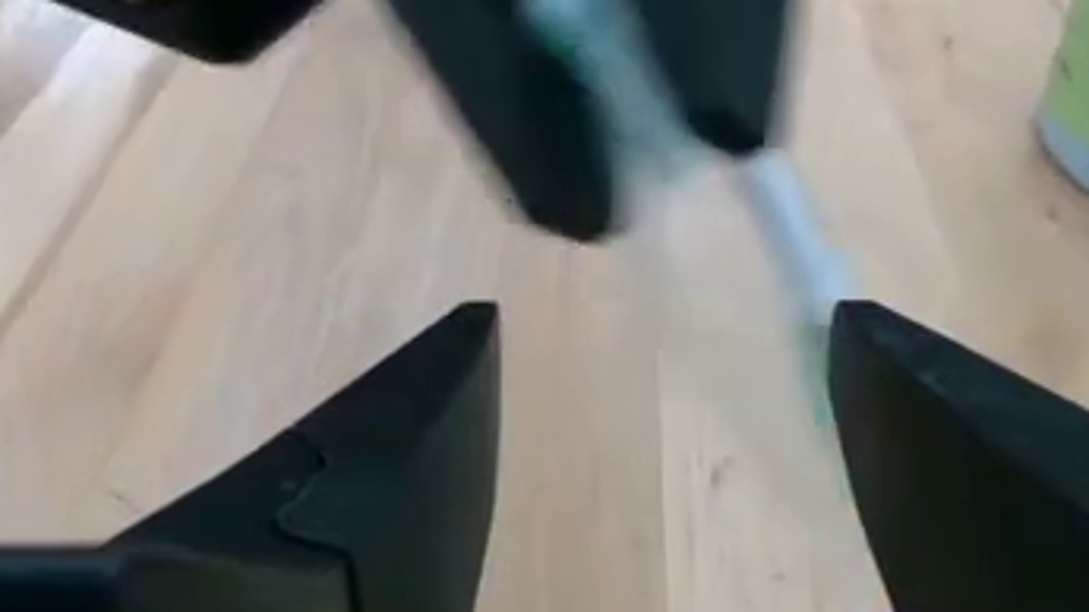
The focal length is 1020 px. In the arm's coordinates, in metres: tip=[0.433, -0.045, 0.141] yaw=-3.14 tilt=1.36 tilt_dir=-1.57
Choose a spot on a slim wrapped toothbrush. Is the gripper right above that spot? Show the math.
Slim wrapped toothbrush: at (639, 111)
Going straight down, the gripper lands at: (665, 339)
Gap right in the image ≈ -0.004 m
Gap up in the image ≈ -0.008 m, ignoring height (the point only appears above the landing spot because of the viewpoint)
Image right, in the arm's axes = (cos(yaw), sin(yaw)) = (cos(-3.14), sin(-3.14)) = (-1.000, -0.002)
Image up, in the arm's axes = (-sin(yaw), cos(yaw)) = (0.002, -1.000)
Move = gap right * image right + gap up * image up = -0.004 * (-1.000, -0.002) + (-0.008) * (0.002, -1.000) = (0.004, 0.008) m
Goal = tip + move = (0.433, -0.045) + (0.004, 0.008) = (0.437, -0.037) m
Length of the move = sqrt(0.004^2 + 0.008^2) = 0.009 m
Lined up (within 0.02 m)? 0.009 < 0.02, so yes
